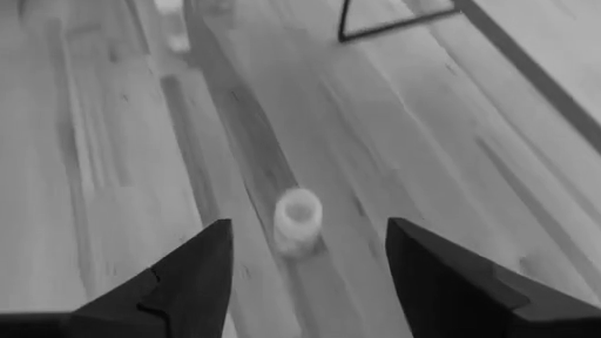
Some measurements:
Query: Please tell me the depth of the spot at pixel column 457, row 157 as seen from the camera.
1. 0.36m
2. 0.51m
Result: 1
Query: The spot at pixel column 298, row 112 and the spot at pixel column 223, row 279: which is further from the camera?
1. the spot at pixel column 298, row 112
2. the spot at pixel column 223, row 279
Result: 1
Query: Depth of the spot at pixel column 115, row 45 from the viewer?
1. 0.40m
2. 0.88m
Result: 1
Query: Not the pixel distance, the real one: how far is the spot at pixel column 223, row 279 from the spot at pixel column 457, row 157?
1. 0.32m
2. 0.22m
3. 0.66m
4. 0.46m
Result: 1
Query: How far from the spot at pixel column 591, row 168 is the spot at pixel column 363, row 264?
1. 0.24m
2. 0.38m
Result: 1
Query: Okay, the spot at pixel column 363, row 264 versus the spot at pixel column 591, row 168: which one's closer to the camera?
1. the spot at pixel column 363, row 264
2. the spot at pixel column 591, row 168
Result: 1
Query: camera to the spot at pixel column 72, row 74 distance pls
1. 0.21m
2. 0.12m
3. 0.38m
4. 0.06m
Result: 3
